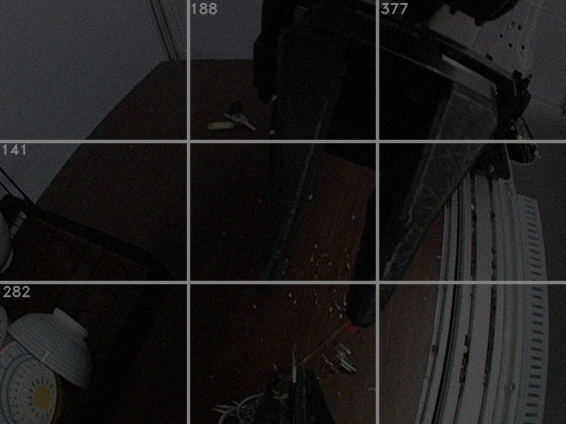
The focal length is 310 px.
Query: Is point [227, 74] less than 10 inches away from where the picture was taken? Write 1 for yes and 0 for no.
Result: 0
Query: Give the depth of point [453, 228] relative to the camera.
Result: Estimated at 14.5 inches.
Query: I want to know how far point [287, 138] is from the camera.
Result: Somewhere near 3.2 inches.
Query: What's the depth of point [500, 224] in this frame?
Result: Its depth is about 14.1 inches.
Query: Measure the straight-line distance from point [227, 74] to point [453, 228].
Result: Roughly 21.7 inches in a straight line.
